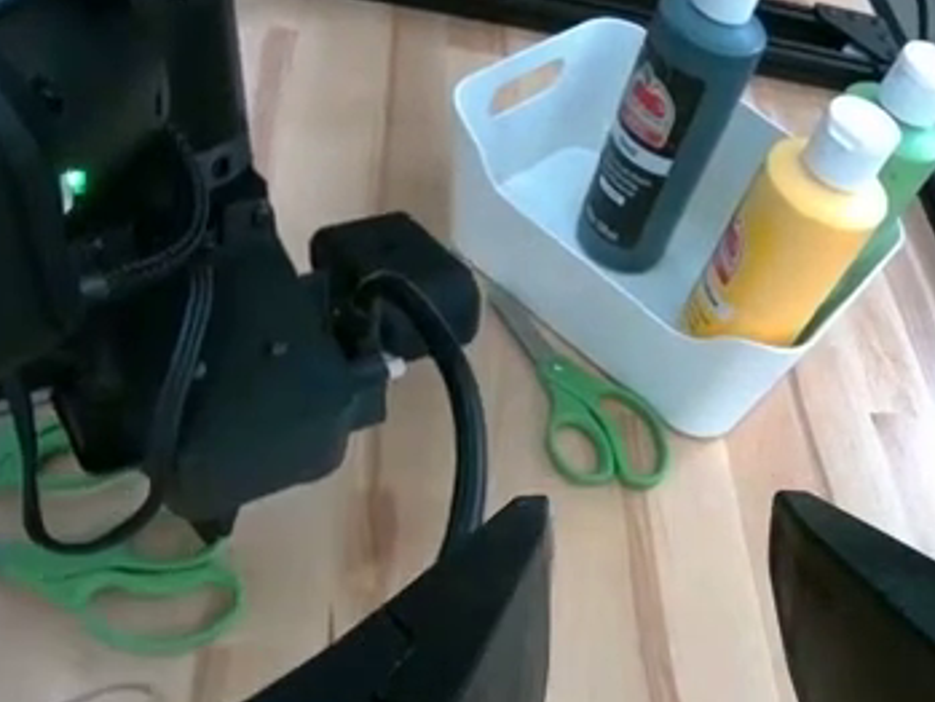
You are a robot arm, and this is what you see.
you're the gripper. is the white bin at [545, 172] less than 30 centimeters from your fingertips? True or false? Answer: False
